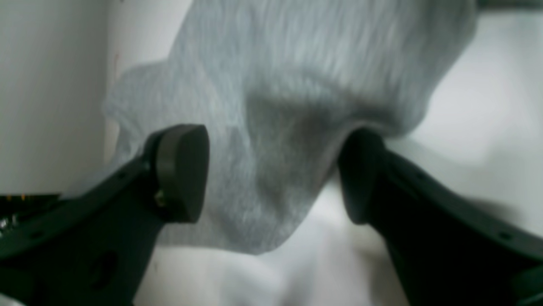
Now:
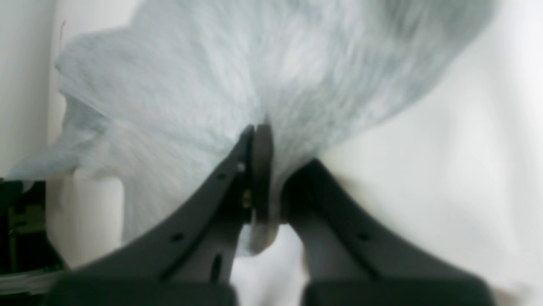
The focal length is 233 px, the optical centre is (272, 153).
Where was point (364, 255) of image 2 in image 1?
on the gripper
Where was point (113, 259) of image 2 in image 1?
on the gripper
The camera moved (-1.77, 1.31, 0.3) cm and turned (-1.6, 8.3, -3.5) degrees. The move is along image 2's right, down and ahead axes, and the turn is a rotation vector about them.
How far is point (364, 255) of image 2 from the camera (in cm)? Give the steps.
Same point in image 1: it moves with the camera, so can't triangulate
Depth by eye ≈ 5.2 cm
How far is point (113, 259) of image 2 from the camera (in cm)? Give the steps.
Same point in image 1: it moves with the camera, so can't triangulate
Depth by eye ≈ 5.1 cm
